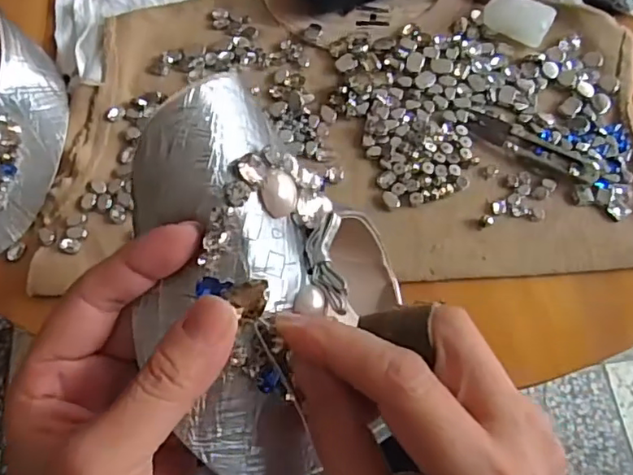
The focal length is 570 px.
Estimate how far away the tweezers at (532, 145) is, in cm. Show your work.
Opposite edges: (468, 119), (597, 179)
True size parallel to the image plane: about 10.6 cm
Apparent size = sqrt((597 - 468)^2 + (179 - 119)^2) = 142 px
Distance from the camera = focal length * true size / apparent size = 570 * 10.6 / 142 = 42.5 cm
